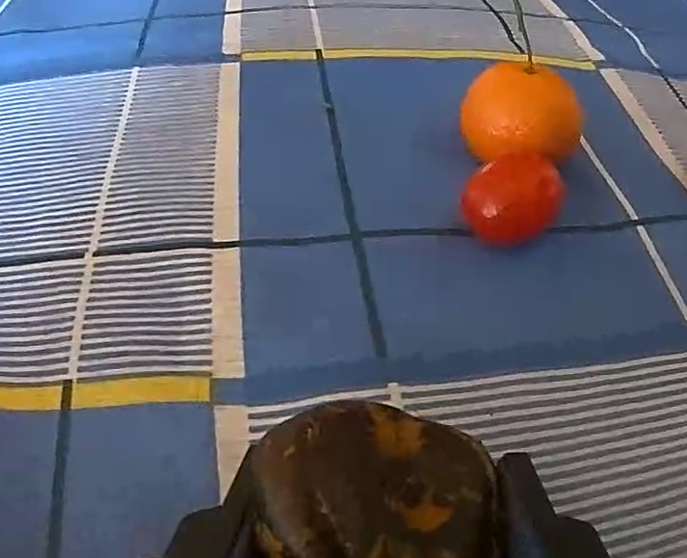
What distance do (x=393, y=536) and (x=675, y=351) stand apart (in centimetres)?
10.8

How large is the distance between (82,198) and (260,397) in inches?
3.72

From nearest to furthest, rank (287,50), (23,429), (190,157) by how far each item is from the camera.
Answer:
(23,429), (190,157), (287,50)

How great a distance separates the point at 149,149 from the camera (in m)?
0.20

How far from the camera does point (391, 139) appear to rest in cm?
20.4

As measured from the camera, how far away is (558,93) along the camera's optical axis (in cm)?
18.0

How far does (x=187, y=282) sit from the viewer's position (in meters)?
0.16

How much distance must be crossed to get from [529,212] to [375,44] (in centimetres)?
12.9

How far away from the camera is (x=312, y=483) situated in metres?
0.09

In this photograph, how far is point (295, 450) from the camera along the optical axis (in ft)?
0.30

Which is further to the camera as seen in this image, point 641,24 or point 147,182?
point 641,24

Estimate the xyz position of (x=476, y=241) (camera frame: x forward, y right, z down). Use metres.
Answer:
(0.173, 0.039, -0.011)

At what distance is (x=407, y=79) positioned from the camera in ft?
0.76

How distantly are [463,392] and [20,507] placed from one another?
0.351ft

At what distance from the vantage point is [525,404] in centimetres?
13.6

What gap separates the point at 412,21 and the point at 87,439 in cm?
23.5

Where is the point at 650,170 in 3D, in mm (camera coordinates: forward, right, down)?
(206, 119, -44)

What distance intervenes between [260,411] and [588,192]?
135 millimetres

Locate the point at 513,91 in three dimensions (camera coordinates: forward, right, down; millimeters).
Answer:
(178, 53, -61)

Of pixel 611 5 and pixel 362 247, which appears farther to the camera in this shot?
pixel 611 5

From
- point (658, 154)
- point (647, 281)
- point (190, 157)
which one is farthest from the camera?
point (658, 154)

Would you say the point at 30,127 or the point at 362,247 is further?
the point at 30,127

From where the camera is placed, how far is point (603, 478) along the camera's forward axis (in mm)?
123
